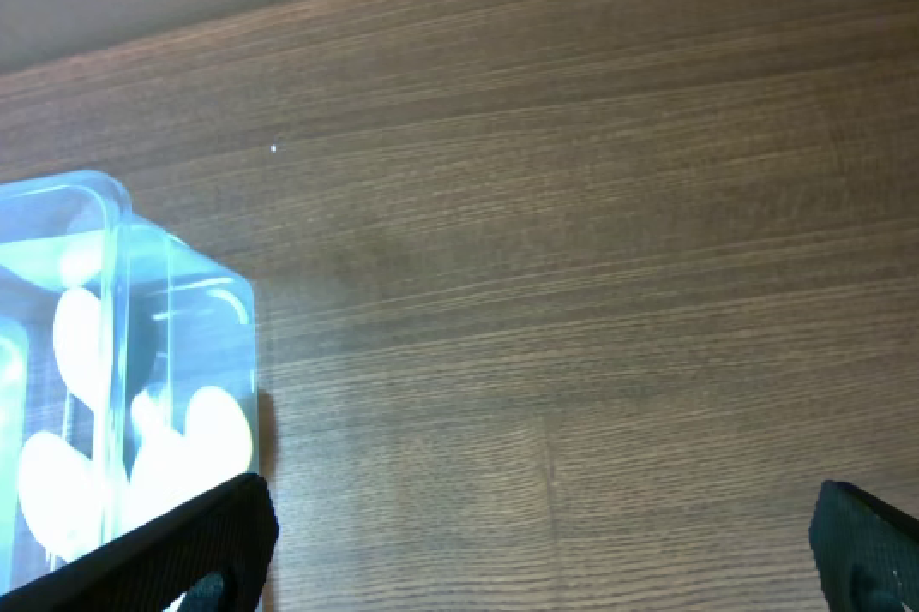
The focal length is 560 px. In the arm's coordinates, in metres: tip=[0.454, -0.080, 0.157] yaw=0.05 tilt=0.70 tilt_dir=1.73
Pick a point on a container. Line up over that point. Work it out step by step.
Container: pixel (126, 312)
Going straight down, the gripper lands at: (576, 472)
Error right in the image ≈ -0.162 m
Error up in the image ≈ 0.057 m
Image right, in the arm's axes = (cos(yaw), sin(yaw)) = (cos(0.05), sin(0.05)) = (0.999, 0.050)
Image up, in the arm's axes = (-sin(yaw), cos(yaw)) = (-0.050, 0.999)
Move = error right · image right + error up · image up = -0.162 · (0.999, 0.050) + 0.057 · (-0.050, 0.999) = (-0.165, 0.049) m
New position = tip + move = (0.454, -0.080) + (-0.165, 0.049) = (0.289, -0.031) m
Distance to move = √((-0.165)² + 0.049²) = 0.172 m
Lined up to begin with (within 0.02 m)? 0.172 ≥ 0.02, so no
